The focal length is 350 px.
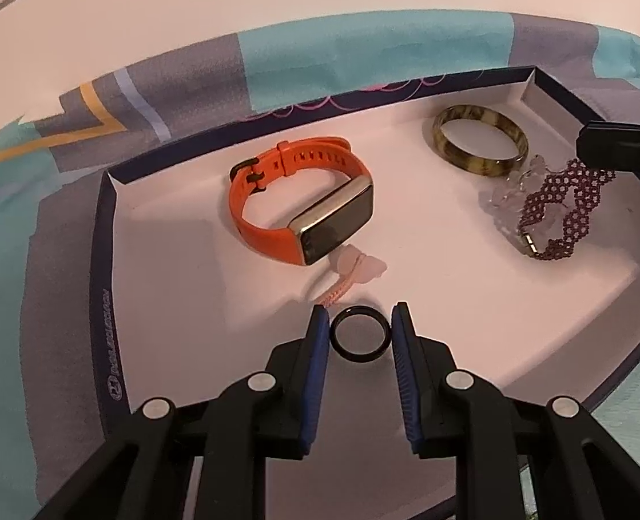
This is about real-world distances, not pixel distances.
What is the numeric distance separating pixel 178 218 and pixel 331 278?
8.6 centimetres

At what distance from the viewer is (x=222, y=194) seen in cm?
17.8

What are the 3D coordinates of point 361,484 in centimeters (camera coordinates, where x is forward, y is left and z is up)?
(10.4, -1.2, -7.9)

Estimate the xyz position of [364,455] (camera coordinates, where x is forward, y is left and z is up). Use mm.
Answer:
(110, -14, -69)

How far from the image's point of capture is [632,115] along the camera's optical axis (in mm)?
213

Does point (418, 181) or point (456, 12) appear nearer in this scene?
point (418, 181)

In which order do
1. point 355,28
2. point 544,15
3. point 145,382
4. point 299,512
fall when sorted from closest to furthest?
point 299,512, point 145,382, point 355,28, point 544,15

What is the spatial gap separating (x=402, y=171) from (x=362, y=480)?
0.489 feet

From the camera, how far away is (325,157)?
17.5cm

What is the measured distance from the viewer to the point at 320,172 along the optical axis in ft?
0.597

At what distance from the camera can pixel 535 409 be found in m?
0.068

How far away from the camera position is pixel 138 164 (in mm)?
163

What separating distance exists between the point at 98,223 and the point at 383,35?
235mm

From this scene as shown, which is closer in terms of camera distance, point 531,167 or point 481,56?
point 531,167

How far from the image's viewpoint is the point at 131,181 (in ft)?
0.547

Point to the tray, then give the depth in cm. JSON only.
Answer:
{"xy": [469, 314], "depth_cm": 13.5}

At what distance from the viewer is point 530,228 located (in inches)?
5.76

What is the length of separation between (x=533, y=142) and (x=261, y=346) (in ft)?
0.674
